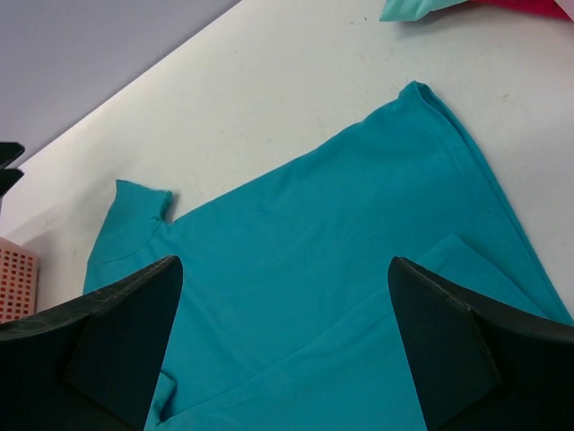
Tell me: the point at [477, 338] or the point at [195, 368], which is nearer the camera? -> the point at [477, 338]
Report the depth value at the point at [462, 48]. -> about 0.34m
Is the point at [194, 259] in front of the teal cloth at [314, 260], as seen from the camera? (Y/N) -> N
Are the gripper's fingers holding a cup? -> No, there is no cup between the fingers.
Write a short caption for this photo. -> A teal cloth lies partly folded on a pale surface in front of two black gripper fingers.
Of the two, the point at [99, 192] and the point at [479, 190], which is closest to the camera? -> the point at [479, 190]
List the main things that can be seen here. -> Teal cloth, two black gripper fingers, part of a woven-looking orange-brown object, a black object at the left edge, and some colourful fabric at the top right
